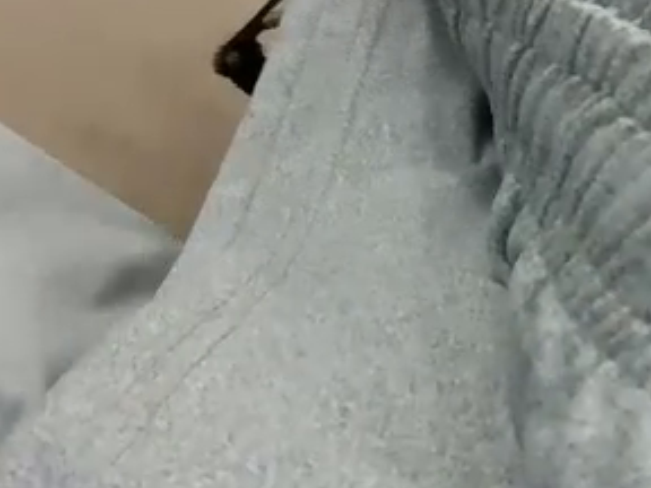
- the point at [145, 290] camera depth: 35.8 centimetres.
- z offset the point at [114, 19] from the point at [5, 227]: 16.9 centimetres.
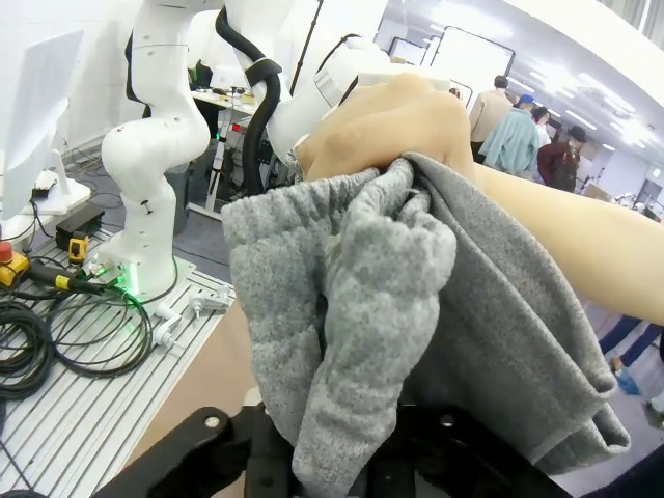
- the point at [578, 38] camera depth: 281.1 centimetres.
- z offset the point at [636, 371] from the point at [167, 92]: 200.5 centimetres.
